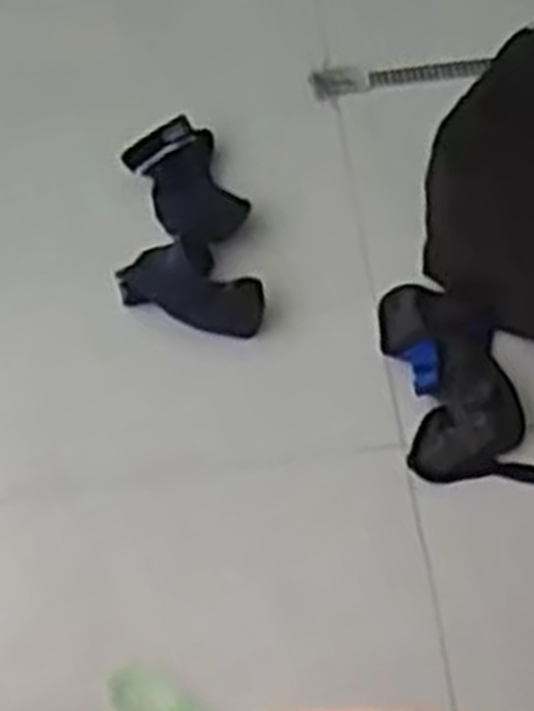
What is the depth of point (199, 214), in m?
1.087
